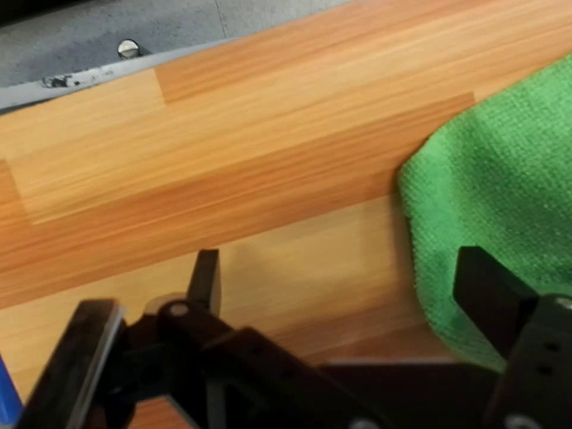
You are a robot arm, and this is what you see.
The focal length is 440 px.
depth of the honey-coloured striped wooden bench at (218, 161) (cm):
17.9
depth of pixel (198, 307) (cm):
11.5
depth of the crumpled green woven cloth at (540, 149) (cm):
16.0
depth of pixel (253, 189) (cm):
18.2
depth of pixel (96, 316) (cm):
10.6
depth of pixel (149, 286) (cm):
18.9
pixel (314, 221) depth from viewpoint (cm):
18.6
